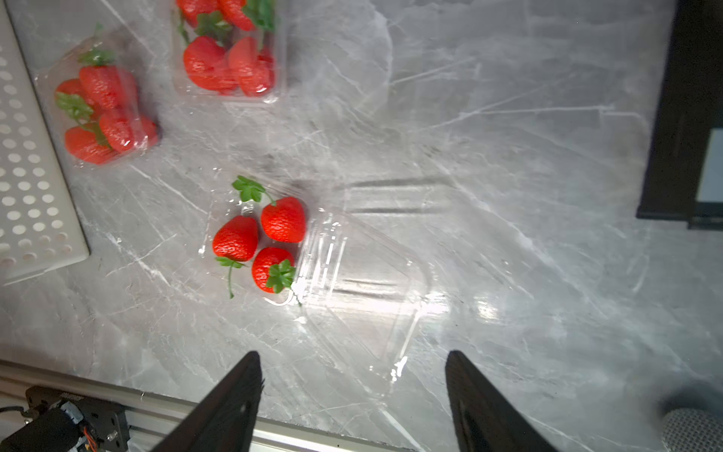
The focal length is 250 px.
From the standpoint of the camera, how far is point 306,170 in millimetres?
236

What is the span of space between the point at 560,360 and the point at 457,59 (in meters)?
0.240

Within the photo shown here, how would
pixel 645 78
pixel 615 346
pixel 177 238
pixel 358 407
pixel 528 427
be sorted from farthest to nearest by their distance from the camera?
pixel 177 238 > pixel 358 407 > pixel 615 346 > pixel 645 78 > pixel 528 427

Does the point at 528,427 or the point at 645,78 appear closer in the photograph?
the point at 528,427

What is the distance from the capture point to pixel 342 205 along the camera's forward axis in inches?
9.18

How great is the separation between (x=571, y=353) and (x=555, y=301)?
0.043m

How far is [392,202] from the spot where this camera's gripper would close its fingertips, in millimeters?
146

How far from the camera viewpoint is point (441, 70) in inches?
7.73

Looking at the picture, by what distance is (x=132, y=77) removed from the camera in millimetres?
250

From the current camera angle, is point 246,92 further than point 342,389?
No

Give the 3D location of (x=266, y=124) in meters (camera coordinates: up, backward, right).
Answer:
(0.084, -0.239, -0.082)

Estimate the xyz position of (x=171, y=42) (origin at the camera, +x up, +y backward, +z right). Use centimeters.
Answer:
(16.4, -25.0, -18.1)

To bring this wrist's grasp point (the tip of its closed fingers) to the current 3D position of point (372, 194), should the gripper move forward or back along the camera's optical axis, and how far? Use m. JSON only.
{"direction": "forward", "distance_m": 0.129}

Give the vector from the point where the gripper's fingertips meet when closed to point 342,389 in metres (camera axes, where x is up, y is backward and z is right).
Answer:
(-0.114, -0.169, -0.013)

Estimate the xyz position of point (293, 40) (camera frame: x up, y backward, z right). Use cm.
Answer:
(14.6, -22.0, -5.3)

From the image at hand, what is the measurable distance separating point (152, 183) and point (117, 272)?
130mm

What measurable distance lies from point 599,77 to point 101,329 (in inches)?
23.14

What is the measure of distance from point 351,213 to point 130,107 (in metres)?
0.227

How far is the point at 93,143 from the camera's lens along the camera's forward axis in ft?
0.808

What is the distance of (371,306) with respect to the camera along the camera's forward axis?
0.792 ft

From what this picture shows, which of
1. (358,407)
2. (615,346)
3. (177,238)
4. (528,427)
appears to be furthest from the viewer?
(177,238)

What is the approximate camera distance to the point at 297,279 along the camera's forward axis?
257 mm

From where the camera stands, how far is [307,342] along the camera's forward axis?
26.6 centimetres

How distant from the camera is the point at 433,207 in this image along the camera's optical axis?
21.3 centimetres

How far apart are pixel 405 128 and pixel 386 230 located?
8.2 centimetres

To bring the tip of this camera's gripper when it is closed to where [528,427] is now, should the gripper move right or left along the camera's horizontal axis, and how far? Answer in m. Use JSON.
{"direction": "right", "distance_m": 0.041}

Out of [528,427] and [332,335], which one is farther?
[332,335]
